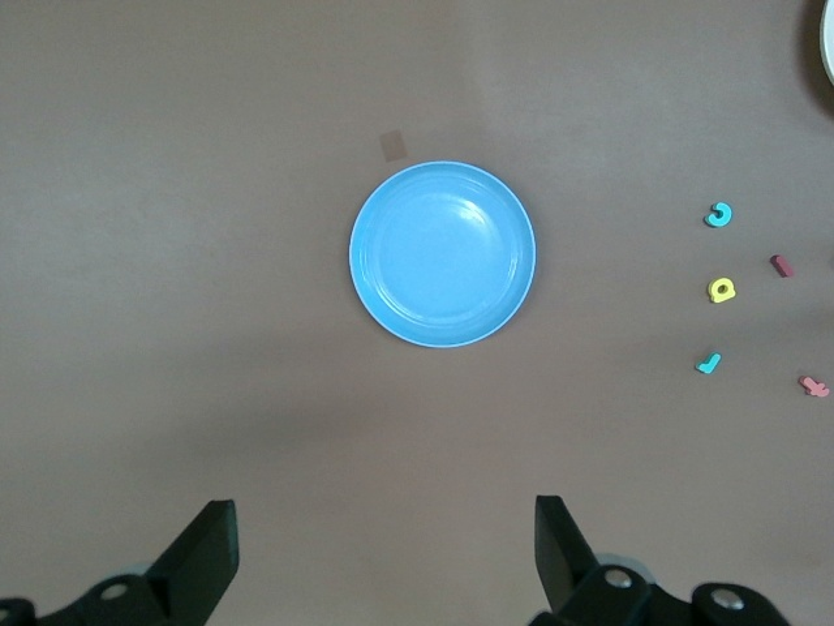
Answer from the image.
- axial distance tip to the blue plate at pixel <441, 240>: 39.8 cm.
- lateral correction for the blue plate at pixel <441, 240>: Right.
